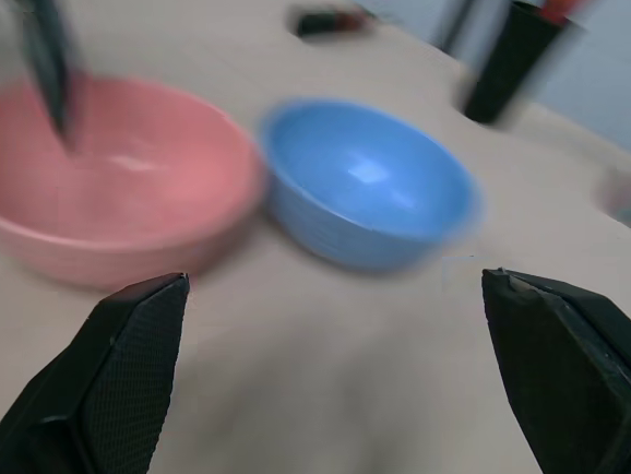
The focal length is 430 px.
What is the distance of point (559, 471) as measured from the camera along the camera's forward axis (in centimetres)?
7.2

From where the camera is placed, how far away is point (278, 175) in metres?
0.223

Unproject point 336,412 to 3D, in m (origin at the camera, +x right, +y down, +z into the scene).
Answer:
(0.010, 0.079, 0.195)

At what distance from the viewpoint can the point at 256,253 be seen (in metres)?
0.249

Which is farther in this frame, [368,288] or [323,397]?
[368,288]

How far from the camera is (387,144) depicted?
311mm

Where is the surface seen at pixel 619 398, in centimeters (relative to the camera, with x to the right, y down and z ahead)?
(4.1, 2.2, 6.0)

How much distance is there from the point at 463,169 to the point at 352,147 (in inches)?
3.02

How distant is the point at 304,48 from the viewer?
0.521 metres

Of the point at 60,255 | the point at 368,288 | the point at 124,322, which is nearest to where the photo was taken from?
the point at 124,322

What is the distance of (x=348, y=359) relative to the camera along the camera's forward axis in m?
0.215

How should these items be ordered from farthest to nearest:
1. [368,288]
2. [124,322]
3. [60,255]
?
1. [368,288]
2. [60,255]
3. [124,322]

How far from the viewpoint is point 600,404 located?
0.063m

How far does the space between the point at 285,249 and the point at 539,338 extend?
0.626ft

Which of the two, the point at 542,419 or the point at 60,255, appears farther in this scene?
the point at 60,255

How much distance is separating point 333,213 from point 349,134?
11.5 centimetres

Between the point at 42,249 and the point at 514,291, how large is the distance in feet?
0.526

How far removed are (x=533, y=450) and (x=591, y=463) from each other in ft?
0.053

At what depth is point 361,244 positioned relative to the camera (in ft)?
0.728

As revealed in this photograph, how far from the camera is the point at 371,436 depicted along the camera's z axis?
19.2cm

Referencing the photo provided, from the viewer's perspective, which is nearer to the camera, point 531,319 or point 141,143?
point 531,319

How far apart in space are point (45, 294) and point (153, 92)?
5.09 inches

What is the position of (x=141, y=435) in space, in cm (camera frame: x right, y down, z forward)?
(-3.0, 3.4, 7.2)
